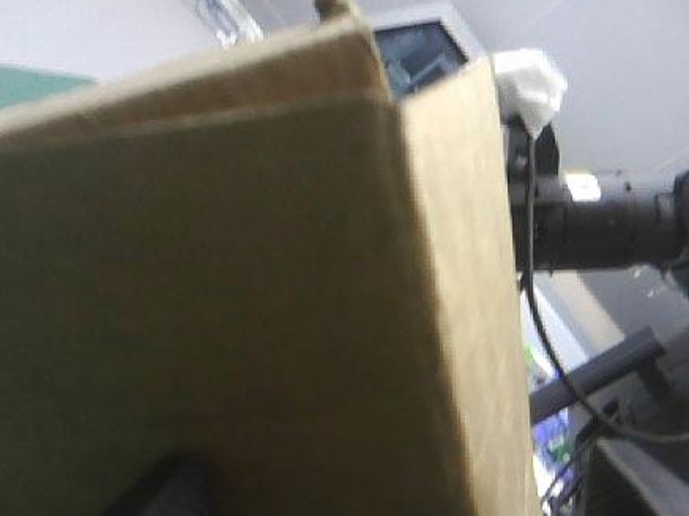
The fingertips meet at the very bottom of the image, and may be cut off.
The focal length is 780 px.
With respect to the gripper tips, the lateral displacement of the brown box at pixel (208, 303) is 0.03 m to the left.
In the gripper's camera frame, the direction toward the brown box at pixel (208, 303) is up.
